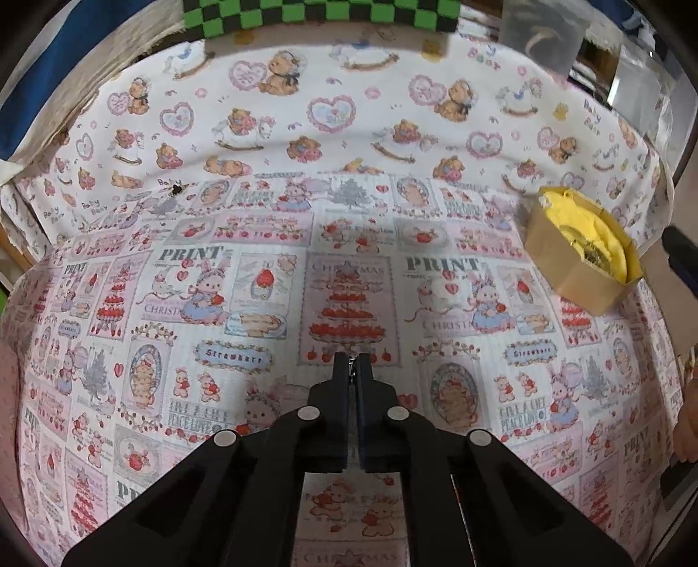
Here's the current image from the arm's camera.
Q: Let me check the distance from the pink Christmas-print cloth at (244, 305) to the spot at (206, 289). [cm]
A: Roughly 3.0 centimeters.
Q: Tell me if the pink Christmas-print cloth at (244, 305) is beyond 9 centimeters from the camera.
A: yes
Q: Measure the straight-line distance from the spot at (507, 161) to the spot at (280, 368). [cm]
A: ~25.6 centimeters
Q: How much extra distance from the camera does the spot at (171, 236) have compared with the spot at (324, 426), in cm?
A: Estimated 10.2 centimeters.
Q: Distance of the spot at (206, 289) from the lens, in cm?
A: Approximately 15.0 centimeters.
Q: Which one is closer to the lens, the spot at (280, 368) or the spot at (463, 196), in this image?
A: It looks like the spot at (280, 368) is nearer.
